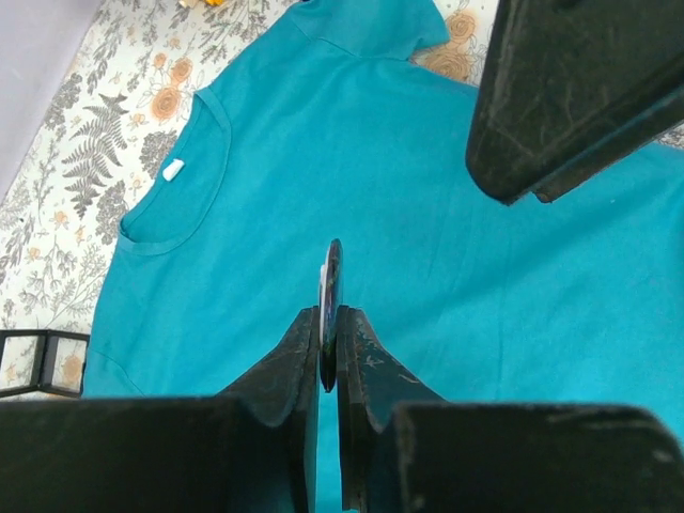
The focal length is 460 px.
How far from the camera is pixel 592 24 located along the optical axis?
7.6cm

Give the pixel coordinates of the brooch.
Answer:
[330, 280]

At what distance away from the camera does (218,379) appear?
1.439ft

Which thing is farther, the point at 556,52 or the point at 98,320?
the point at 98,320

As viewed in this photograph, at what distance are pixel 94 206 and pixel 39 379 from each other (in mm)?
205

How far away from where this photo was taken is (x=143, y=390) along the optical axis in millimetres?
457

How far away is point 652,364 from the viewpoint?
317 millimetres

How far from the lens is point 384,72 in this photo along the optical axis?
41.9cm

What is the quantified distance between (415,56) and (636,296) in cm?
27.3

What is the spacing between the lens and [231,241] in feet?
1.500

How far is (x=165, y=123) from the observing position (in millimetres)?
518

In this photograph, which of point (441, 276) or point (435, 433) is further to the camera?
point (441, 276)

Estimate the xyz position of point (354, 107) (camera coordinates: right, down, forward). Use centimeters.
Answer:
(1.1, -13.9, 43.2)

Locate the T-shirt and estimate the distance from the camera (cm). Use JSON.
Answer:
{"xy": [485, 299], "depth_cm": 36.5}

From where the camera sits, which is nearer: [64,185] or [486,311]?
[486,311]

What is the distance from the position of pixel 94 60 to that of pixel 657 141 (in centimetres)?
62.0

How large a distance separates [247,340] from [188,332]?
0.068 metres

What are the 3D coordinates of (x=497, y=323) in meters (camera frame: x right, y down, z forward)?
(0.122, 0.052, 0.359)

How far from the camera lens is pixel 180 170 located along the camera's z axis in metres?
0.494
